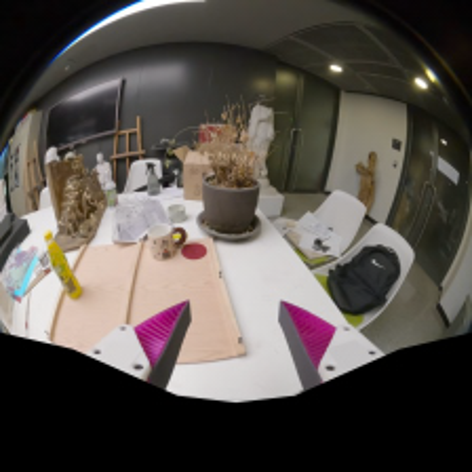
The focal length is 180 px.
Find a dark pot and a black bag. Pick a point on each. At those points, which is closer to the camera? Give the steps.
Dark pot: pixel (230, 201), depth ≈ 63.8 cm
Black bag: pixel (363, 277), depth ≈ 78.6 cm
Compare the depths: 63.8 < 78.6
Answer: dark pot
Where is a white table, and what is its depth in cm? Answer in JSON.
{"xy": [243, 296], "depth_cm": 49.9}
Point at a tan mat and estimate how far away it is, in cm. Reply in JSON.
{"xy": [116, 285], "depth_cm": 45.9}
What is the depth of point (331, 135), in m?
3.201
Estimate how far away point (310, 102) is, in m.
2.665
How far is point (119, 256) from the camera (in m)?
0.570
